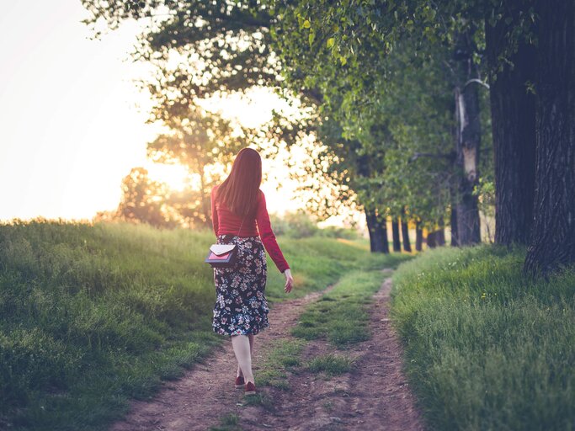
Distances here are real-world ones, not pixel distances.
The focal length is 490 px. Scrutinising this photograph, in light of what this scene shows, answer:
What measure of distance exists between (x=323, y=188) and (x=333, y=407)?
22.4 m

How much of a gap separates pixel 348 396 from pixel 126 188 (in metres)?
51.0

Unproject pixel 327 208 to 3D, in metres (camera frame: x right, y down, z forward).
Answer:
(2.16, -0.39, 26.94)

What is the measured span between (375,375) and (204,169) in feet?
137

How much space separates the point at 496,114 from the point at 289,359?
654cm

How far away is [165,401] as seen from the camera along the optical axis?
17.6 feet

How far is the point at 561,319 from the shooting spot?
17.3 ft

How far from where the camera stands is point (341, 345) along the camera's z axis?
770cm

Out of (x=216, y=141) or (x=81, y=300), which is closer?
(x=81, y=300)

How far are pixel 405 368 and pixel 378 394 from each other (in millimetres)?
545

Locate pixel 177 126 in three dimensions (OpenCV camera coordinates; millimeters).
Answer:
(-5106, -4112, 22859)

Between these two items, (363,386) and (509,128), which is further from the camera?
(509,128)

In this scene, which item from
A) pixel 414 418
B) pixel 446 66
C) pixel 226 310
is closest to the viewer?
pixel 414 418

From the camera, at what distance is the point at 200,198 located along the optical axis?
5600 centimetres

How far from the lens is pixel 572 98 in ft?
23.1

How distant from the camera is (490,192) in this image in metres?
15.0

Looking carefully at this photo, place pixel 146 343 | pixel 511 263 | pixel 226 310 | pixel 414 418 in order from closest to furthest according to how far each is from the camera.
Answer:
pixel 414 418, pixel 226 310, pixel 146 343, pixel 511 263

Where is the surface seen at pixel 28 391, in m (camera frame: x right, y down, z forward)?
(-2.58, 1.75, 4.91)

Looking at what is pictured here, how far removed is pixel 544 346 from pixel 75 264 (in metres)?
7.07

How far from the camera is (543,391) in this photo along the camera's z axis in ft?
12.5

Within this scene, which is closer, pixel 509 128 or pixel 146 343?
pixel 146 343

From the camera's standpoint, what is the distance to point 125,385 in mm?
5496

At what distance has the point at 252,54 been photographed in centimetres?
1703
